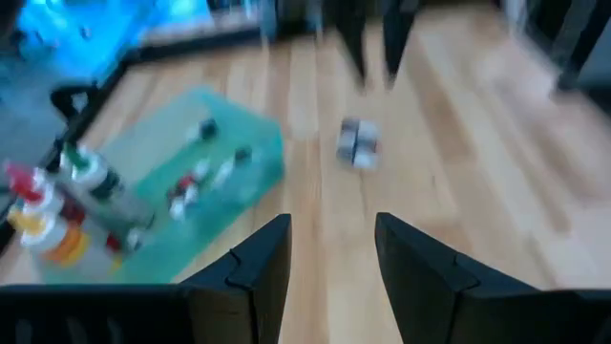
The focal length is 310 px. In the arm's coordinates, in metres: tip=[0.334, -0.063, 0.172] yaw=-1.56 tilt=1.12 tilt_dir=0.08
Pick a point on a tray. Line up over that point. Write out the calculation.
Tray: at (143, 152)
Going straight down, the gripper lands: below the picture
Offset right in the picture ≈ -0.256 m
Offset up in the picture ≈ 0.247 m
Picture right, in the arm's axes = (cos(yaw), sin(yaw)) = (cos(-1.56), sin(-1.56)) = (0.011, -1.000)
Picture up, in the arm's axes = (-sin(yaw), cos(yaw)) = (1.000, 0.011)
Move = offset right × picture right + offset up × picture up = -0.256 × (0.011, -1.000) + 0.247 × (1.000, 0.011) = (0.244, 0.259) m
Goal = tip + move = (0.334, -0.063) + (0.244, 0.259) = (0.578, 0.196) m
Distance to move = √(0.244² + 0.259²) = 0.356 m
Lined up already (within 0.02 m)? 0.356 ≥ 0.02, so no
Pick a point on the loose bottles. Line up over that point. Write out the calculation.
Loose bottles: at (358, 143)
Going straight down, the gripper lands: below the picture
Offset right in the picture ≈ 0.026 m
Offset up in the picture ≈ 0.222 m
Picture right, in the arm's axes = (cos(yaw), sin(yaw)) = (cos(-1.56), sin(-1.56)) = (0.011, -1.000)
Picture up, in the arm's axes = (-sin(yaw), cos(yaw)) = (1.000, 0.011)
Move = offset right × picture right + offset up × picture up = 0.026 × (0.011, -1.000) + 0.222 × (1.000, 0.011) = (0.222, -0.024) m
Goal = tip + move = (0.334, -0.063) + (0.222, -0.024) = (0.556, -0.087) m
Distance to move = √(0.222² + (-0.024)²) = 0.223 m
Lined up already (within 0.02 m)? 0.223 ≥ 0.02, so no
